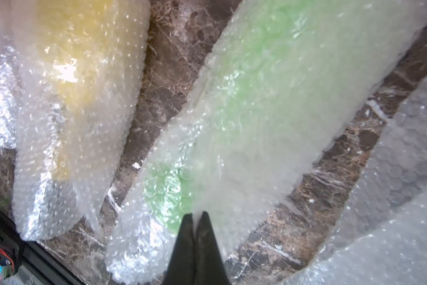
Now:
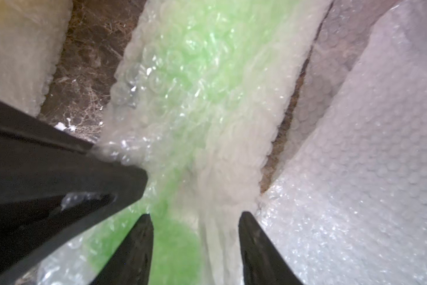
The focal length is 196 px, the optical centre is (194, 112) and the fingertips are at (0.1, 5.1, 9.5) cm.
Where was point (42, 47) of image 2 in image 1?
[123, 112]
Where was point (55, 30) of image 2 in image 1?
[131, 98]
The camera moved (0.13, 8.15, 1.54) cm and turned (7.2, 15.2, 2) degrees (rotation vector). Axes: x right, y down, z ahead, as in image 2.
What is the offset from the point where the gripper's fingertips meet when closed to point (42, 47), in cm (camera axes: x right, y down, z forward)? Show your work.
In image 1: (123, 112)
Lens distortion: small
Without the rotation = (123, 112) rotated by (-7.2, -15.2, -2) degrees = (56, 143)
Disparity in y = 143 - 47 = 96 px
Pixels from centre = 143 - 112 = 31 px
Depth = (focal length · move down - pixels from centre · move ahead) / disparity = (196 · 8.15 - 31 · 1.54) / 96 = (1597.4 - 47.74) / 96 = 1549.66 / 96 = 16.1 cm
Right of the camera ≈ -12.6 cm
Down from the camera ≈ -4.9 cm
From the fingertips = (right, down, depth) - fingertips = (-12.6, -4.9, 16.1) - (0.1, 5.1, 9.5) = (-12.7, -10.0, 6.6) cm
Between the fingers? no
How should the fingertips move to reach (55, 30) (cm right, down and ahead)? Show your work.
In image 1: (131, 98)
Lens distortion: small
Without the rotation = (131, 98) rotated by (-7.2, -15.2, -2) degrees = (67, 126)
Disparity in y = 126 - 30 = 96 px
Pixels from centre = 126 - 112 = 14 px
Depth = (focal length · move down - pixels from centre · move ahead) / disparity = (196 · 8.15 - 14 · 1.54) / 96 = (1597.4 - 21.56) / 96 = 1575.84 / 96 = 16.4 cm
Right of the camera ≈ -11.7 cm
Down from the camera ≈ -6.5 cm
From the fingertips = (right, down, depth) - fingertips = (-11.7, -6.5, 16.4) - (0.1, 5.1, 9.5) = (-11.8, -11.6, 6.9) cm
Between the fingers? no
